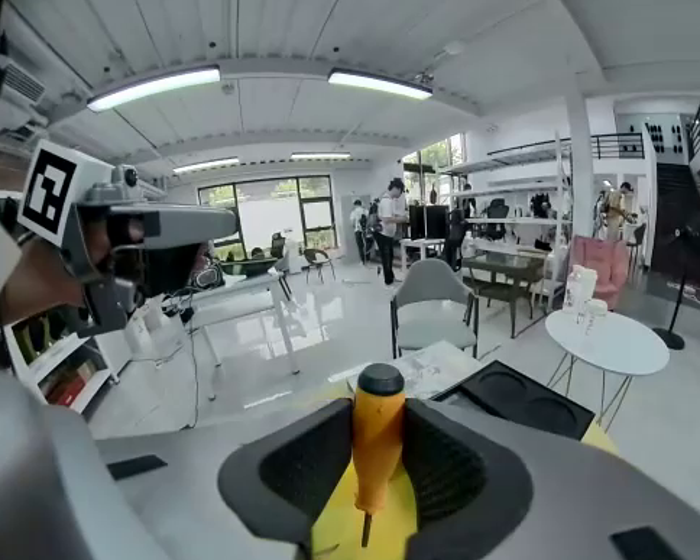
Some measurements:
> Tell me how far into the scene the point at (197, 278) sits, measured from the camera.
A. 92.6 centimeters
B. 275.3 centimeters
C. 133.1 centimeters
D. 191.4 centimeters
C. 133.1 centimeters
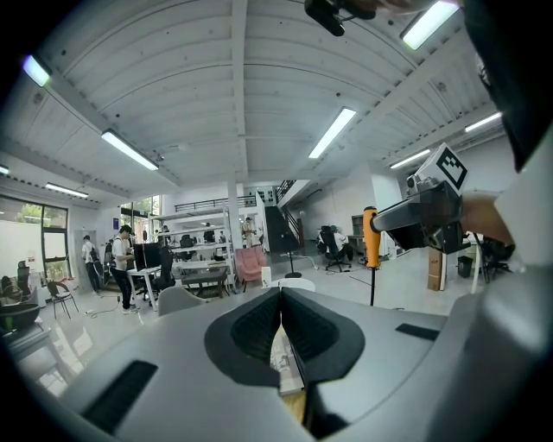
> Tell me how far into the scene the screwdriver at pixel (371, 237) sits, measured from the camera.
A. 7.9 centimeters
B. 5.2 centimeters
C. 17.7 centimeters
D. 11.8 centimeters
C. 17.7 centimeters
